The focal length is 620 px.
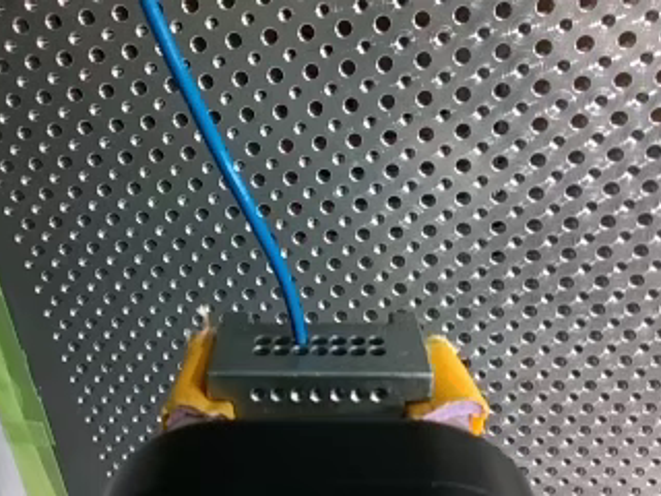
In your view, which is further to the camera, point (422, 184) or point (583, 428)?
point (583, 428)

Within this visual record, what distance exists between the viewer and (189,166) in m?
0.376

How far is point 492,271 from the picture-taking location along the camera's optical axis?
389mm

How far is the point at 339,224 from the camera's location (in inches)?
15.14

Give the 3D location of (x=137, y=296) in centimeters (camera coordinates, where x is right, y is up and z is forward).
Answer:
(-13.5, -3.4, 43.0)

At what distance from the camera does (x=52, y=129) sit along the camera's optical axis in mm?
378

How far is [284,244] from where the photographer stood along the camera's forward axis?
395mm

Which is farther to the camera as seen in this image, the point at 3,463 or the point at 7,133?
the point at 3,463

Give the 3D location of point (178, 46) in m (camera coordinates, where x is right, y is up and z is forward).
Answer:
(-0.084, 0.111, 0.345)

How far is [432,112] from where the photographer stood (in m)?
0.347

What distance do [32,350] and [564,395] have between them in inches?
15.18

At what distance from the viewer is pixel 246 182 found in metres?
0.378

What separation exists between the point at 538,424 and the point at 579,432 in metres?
0.029

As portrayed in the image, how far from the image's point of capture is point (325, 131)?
0.358 meters

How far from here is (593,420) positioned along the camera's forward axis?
0.435m

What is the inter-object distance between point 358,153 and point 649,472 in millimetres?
316

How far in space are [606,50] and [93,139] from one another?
28.9 centimetres

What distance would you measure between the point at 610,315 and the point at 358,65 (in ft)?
0.721

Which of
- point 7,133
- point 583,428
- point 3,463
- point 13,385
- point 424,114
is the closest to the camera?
point 424,114

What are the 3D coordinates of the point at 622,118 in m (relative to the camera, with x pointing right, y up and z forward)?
(0.156, 0.069, 0.341)

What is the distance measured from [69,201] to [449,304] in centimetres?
25.4

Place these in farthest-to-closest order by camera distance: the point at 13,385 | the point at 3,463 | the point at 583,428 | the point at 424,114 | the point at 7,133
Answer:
1. the point at 3,463
2. the point at 13,385
3. the point at 583,428
4. the point at 7,133
5. the point at 424,114

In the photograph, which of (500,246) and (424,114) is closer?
(424,114)
